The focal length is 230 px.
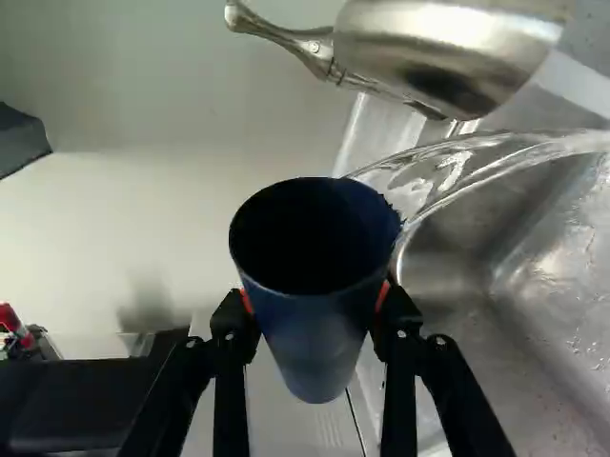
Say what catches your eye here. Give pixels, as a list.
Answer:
- dark blue cup (320, 347)

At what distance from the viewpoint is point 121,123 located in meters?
0.319

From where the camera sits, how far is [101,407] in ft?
1.181

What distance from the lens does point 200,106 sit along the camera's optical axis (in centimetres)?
32.8

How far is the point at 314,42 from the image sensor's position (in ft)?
0.719

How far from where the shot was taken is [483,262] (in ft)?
1.273

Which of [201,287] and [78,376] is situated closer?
[78,376]

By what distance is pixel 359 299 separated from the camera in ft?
0.298

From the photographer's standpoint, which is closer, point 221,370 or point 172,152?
point 221,370

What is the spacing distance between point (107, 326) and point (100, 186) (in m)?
0.394

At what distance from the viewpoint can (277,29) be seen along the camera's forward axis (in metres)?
0.212

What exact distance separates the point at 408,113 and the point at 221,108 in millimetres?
286

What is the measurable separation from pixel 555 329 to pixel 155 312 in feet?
2.557

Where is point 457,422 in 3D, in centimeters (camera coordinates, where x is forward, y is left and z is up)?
(9.0, -5.8, -7.4)

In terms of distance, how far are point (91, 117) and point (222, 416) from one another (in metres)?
0.423

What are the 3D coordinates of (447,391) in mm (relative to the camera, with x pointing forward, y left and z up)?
(101, -60, -69)

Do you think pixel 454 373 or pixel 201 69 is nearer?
pixel 454 373

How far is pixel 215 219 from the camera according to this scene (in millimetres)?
442
